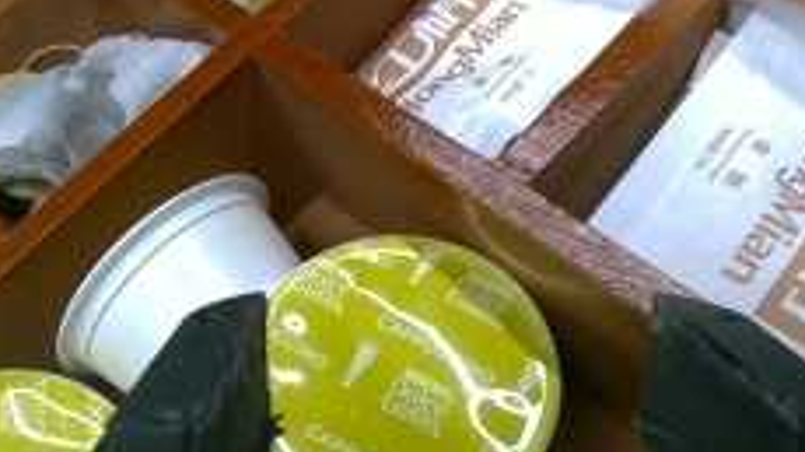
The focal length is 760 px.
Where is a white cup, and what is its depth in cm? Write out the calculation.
Position in the image: (204, 254)
Edges: (61, 356), (267, 211)
Span in the image = √((267 − 61)² + (356 − 211)²) = 252 px
Physical span ≈ 4.7 cm
Distance = focal length × physical span ÷ span in the image = 760 × 4.7 ÷ 252 = 14.2 cm
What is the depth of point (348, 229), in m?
0.18
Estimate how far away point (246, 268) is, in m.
0.14
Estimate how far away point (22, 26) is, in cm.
17.8
